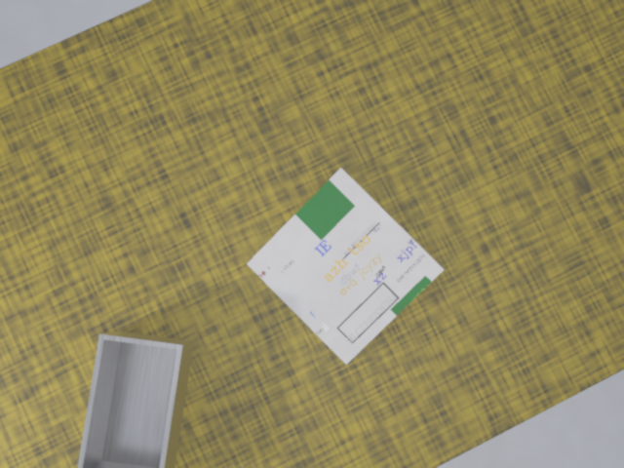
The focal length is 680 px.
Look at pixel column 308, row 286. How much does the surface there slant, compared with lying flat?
12 deg.
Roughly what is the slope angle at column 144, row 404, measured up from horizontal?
0 deg.
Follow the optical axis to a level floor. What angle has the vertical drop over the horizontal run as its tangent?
84 deg.
